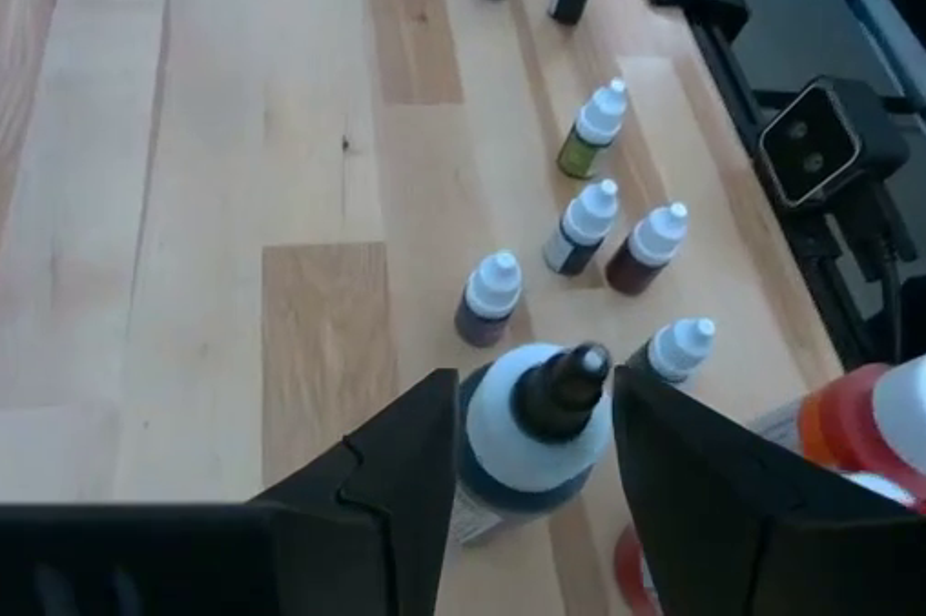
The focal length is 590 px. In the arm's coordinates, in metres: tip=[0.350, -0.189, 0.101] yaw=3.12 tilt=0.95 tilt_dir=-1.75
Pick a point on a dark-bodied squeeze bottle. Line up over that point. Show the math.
Dark-bodied squeeze bottle: pixel (529, 438)
Going straight down, the gripper lands at: (541, 396)
Gap right in the picture ≈ -0.001 m
Gap up in the picture ≈ -0.007 m
Picture right, in the arm's axes = (cos(yaw), sin(yaw)) = (cos(3.12), sin(3.12)) = (-1.000, 0.022)
Picture up, in the arm's axes = (-sin(yaw), cos(yaw)) = (-0.022, -1.000)
Move = gap right × picture right + gap up × picture up = -0.001 × (-1.000, 0.022) + (-0.007) × (-0.022, -1.000) = (0.001, 0.007) m
Target = tip + move = (0.350, -0.189) + (0.001, 0.007) = (0.351, -0.182) m
Distance to move = √(0.001² + 0.007²) = 0.007 m
Lined up before moving (within 0.02 m)? 0.007 < 0.02, so yes
